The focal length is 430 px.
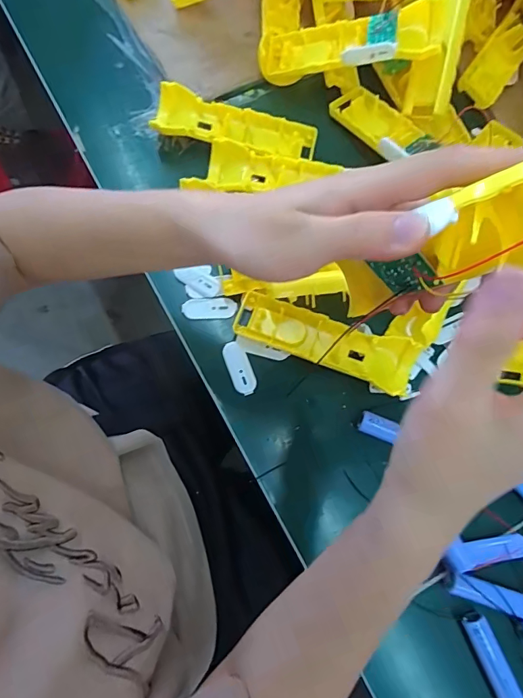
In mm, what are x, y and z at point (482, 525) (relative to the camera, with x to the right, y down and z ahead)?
(188, 152, 376)

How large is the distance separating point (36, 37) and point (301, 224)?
50.6 cm

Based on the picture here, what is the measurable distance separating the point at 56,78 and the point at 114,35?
0.261ft

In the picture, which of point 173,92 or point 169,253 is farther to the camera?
point 173,92

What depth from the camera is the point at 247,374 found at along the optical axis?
1.299 ft

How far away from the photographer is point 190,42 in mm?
492

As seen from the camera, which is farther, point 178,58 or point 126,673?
point 178,58

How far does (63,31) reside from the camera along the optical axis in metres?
0.498

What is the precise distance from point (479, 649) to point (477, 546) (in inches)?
2.92

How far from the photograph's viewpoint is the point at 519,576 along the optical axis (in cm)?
36.1

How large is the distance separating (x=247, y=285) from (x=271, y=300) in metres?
0.028

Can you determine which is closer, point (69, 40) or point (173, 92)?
point (173, 92)

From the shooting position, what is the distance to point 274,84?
1.574 feet

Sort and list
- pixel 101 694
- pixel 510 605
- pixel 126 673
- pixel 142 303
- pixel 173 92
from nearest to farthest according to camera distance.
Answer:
pixel 101 694
pixel 126 673
pixel 510 605
pixel 173 92
pixel 142 303

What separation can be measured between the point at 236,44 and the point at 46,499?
494 millimetres

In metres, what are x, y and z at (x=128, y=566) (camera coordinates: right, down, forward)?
(-0.098, 0.159, 0.306)

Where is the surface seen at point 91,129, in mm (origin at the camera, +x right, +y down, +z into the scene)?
(-183, -234, 466)

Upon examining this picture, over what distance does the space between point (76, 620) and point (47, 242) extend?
0.821 ft

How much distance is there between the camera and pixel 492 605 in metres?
0.347

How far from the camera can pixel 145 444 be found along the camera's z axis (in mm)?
427

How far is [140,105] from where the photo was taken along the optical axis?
471 mm

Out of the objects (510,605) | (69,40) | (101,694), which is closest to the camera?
(101,694)

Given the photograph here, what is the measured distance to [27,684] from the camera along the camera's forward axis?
0.187m
